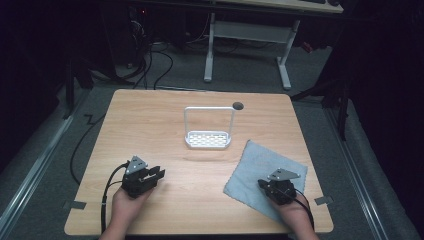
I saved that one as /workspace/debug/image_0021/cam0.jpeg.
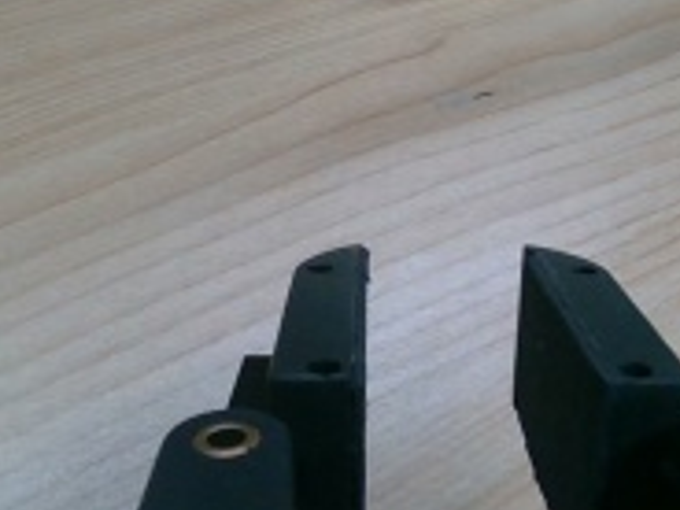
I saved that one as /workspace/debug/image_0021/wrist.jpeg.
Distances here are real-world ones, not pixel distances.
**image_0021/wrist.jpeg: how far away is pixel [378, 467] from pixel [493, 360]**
3.2 cm

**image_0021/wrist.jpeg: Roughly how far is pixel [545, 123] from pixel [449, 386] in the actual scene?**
8.1 cm

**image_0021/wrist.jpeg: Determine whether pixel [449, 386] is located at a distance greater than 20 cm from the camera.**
No

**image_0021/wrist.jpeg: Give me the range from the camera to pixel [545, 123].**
19.6 cm

